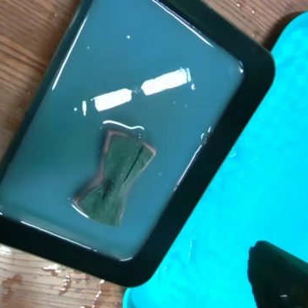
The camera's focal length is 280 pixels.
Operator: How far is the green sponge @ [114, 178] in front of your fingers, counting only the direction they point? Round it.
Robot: 16 cm
